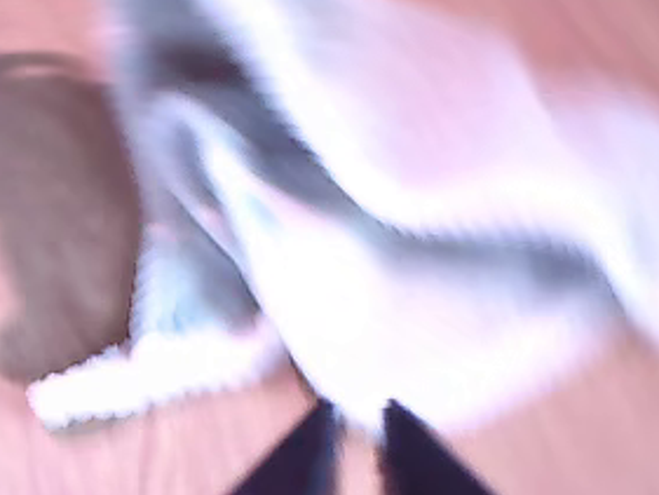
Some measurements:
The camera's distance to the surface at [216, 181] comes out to 34.0 centimetres.
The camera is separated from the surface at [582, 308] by 35.5 centimetres.
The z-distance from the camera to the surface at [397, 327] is 33.9 centimetres.
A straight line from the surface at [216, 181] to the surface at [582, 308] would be 12.9 centimetres long.
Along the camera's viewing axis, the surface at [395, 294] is 34.8 centimetres out.
